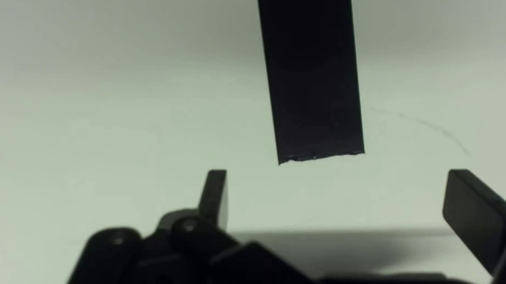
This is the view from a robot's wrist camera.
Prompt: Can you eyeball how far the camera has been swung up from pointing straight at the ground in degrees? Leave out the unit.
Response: 13

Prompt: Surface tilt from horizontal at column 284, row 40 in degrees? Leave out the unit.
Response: 0

